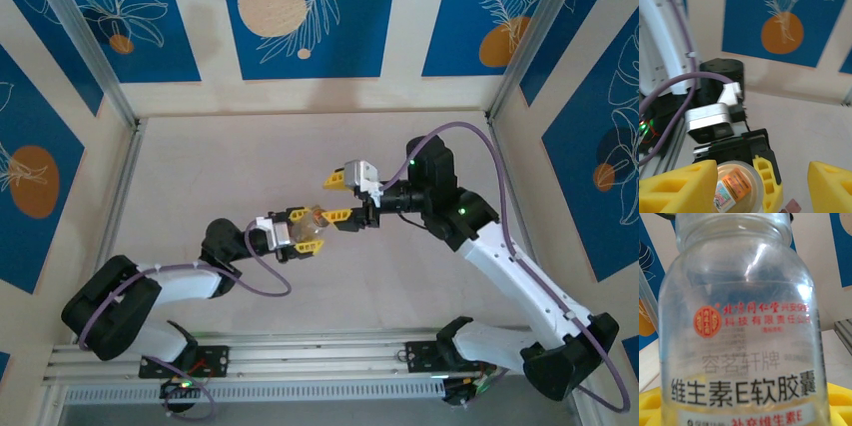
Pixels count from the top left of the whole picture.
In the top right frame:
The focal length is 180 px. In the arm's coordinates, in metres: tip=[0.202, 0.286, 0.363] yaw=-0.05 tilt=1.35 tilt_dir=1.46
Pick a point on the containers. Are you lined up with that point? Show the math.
Containers: pixel (792, 206)
Where the gripper would land if lowered straight down: (748, 200)
Offset right in the picture ≈ 0.142 m
Offset up in the picture ≈ 0.101 m (measured in the arm's xy plane; from this camera angle, the point appears below the landing spot)
Picture right, in the arm's axes = (cos(yaw), sin(yaw)) = (cos(-0.05), sin(-0.05)) = (0.999, -0.050)
Picture up, in the arm's axes = (-sin(yaw), cos(yaw)) = (0.050, 0.999)
Move = offset right * picture right + offset up * picture up = 0.142 * (0.999, -0.050) + 0.101 * (0.050, 0.999) = (0.147, 0.094) m
New position = tip + move = (0.202, 0.286) + (0.147, 0.094) = (0.349, 0.380) m
Distance to move = sqrt(0.147^2 + 0.094^2) = 0.174 m
Lined up (within 0.02 m)? 0.174 >= 0.02, so no
